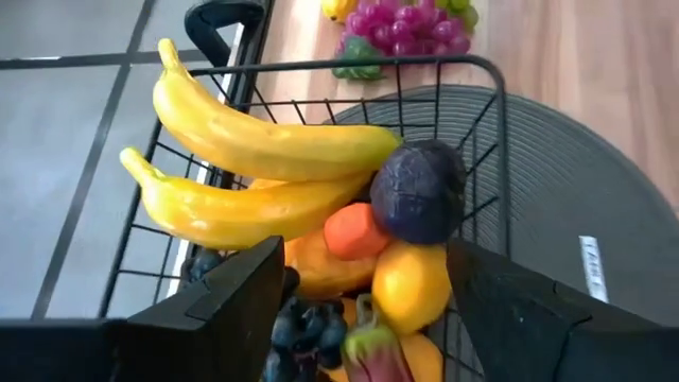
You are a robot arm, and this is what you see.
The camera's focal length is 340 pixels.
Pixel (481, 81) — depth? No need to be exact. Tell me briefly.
Pixel (481, 81) sits about 32 cm away.
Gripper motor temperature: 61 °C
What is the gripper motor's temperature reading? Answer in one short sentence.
The gripper motor temperature reads 61 °C.
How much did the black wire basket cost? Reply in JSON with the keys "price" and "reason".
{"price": null, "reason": "The photo doesn't show what the basket cost."}
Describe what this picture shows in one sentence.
A gripper's dark jaws reach toward a black wire basket filled with fruit, with more items lying beyond it.
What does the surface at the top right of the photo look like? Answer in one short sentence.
It looks like light brown wood.
